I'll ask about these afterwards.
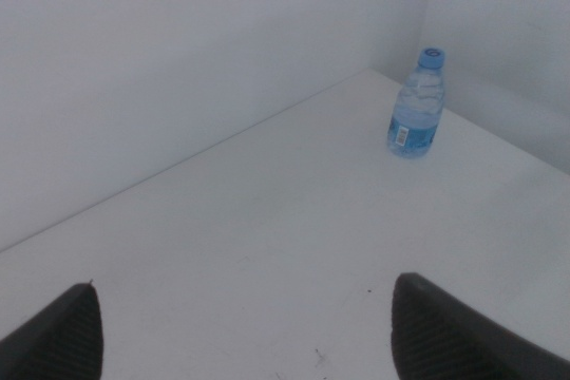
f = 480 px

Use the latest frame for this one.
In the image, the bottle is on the right.
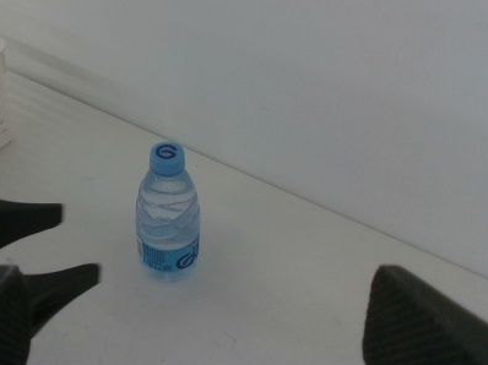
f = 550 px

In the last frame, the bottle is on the left.
